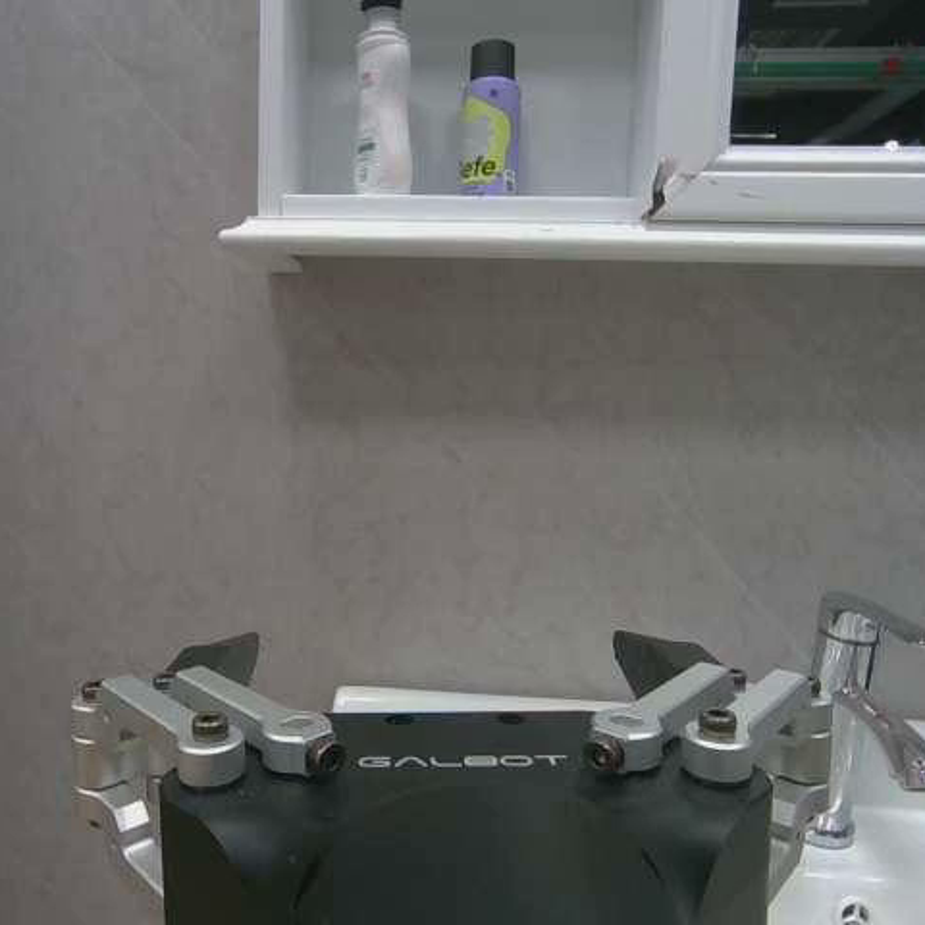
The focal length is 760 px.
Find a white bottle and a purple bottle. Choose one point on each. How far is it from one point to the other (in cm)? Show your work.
White bottle: at (384, 52), depth ≈ 54.2 cm
Purple bottle: at (492, 97), depth ≈ 54.4 cm
Offset in the image plane ≈ 8.4 cm
Depth offset = 54.4 − 54.2 = 0.2 cm
Straight-line distance = √(offset in the image plane² + depth offset²) = √(8.4² + 0.2²) = 8.4 cm
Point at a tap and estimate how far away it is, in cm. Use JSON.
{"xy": [854, 625], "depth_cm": 52.8}
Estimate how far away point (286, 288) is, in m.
0.636
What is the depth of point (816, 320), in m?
0.595
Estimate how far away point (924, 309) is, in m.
0.587
